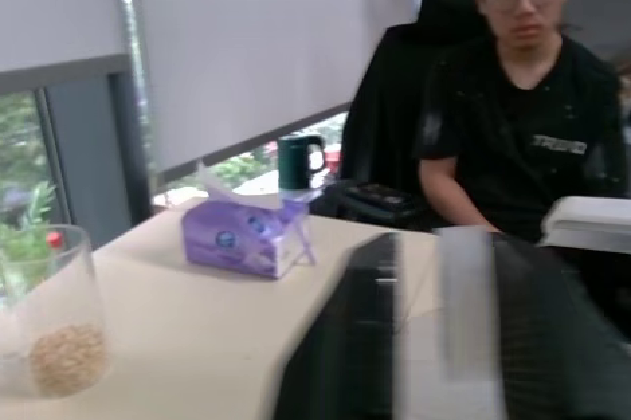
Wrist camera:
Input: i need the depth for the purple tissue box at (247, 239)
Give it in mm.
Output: Roughly 558 millimetres from the viewpoint.
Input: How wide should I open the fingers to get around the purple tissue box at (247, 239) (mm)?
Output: That'd be about 74 millimetres.
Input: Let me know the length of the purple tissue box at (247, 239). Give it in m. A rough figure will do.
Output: Probably 0.13 metres.
